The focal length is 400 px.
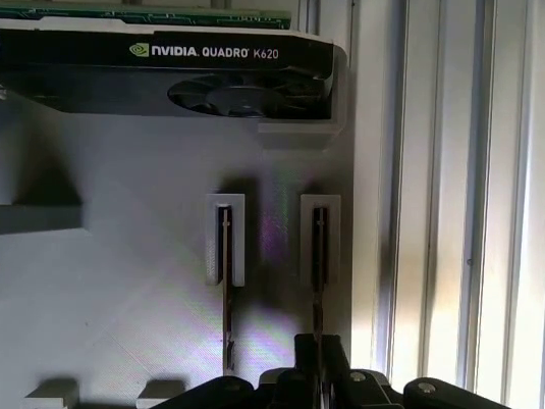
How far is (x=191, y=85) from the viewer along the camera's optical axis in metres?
0.114

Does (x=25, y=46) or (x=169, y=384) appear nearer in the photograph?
(x=25, y=46)

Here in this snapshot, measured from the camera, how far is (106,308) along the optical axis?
175mm

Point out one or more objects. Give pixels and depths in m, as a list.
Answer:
- grey holder [212, 244]: 0.152 m
- black graphics card [167, 70]: 0.103 m
- ram [318, 269]: 0.160 m

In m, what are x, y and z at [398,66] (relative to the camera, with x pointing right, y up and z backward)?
(0.056, 0.061, -0.178)

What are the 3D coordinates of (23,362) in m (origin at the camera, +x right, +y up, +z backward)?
(-0.108, -0.069, -0.175)

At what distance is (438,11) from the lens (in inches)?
7.01

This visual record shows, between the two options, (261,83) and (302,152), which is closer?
(261,83)

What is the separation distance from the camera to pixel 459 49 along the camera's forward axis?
17.8cm

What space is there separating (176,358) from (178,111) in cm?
10.4

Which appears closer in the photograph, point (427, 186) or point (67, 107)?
point (67, 107)

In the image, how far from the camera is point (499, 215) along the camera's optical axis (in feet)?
0.585

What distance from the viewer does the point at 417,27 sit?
0.178 m

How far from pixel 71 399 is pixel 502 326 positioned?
0.638ft

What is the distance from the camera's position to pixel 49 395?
167mm

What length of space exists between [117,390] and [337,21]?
0.617 ft

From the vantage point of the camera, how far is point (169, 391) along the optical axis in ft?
0.557

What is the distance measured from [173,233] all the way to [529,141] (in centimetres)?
16.4
